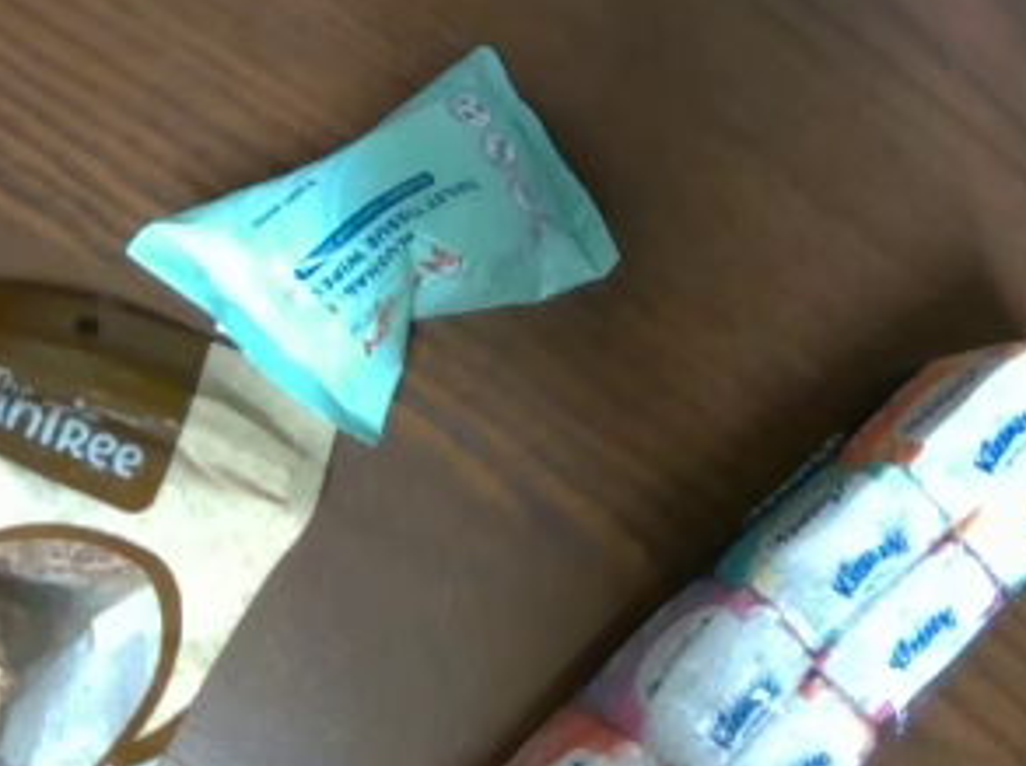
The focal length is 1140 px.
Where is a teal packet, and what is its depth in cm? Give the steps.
Pixel: (439, 225)
Edges: (243, 344), (551, 144)
Span in pixels = √((551 - 243)² + (344 - 144)²) = 367 px
True span ≈ 11.5 cm
Distance from the camera = focal length · true span / span in pixels = 1140 · 11.5 / 367 = 35.7 cm
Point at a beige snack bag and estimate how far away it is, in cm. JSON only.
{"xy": [75, 456], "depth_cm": 31.1}
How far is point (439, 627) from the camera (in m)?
0.365
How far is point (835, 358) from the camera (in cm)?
39.0
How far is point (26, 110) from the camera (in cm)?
35.2
